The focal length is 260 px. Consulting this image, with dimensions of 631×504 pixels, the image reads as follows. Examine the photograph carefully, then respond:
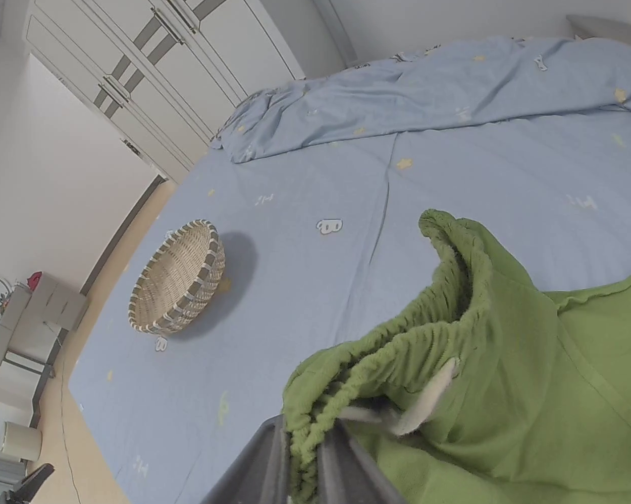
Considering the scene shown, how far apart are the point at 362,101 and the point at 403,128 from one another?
14.4 centimetres

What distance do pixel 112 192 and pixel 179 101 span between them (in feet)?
6.91

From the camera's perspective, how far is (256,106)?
91.7cm

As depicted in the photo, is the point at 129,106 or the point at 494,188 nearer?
the point at 494,188

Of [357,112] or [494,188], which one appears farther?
[357,112]

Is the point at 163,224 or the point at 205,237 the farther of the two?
the point at 163,224

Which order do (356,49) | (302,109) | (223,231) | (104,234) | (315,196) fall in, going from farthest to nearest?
(104,234) → (356,49) → (302,109) → (223,231) → (315,196)

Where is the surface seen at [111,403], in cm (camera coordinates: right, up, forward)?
(-47.9, -34.7, 43.9)

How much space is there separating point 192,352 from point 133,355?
0.23m

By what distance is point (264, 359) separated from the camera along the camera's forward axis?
0.36 m

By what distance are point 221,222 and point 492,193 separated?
59.3 cm

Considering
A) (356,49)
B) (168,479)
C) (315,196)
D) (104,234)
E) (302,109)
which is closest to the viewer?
(168,479)

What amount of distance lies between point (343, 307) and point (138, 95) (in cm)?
182.4

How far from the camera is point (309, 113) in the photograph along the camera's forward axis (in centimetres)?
71.6

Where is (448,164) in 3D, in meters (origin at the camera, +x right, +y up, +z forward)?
(0.234, 0.157, 0.431)

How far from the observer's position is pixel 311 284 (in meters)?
0.40

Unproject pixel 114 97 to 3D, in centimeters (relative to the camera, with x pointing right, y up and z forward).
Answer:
(-130.9, 109.2, 133.3)

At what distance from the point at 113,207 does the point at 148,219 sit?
1.897 ft

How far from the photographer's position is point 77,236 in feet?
7.49

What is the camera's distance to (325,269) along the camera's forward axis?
410 millimetres

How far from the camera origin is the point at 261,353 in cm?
36.6

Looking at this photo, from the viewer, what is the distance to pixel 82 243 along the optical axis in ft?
7.65

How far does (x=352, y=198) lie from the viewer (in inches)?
18.97
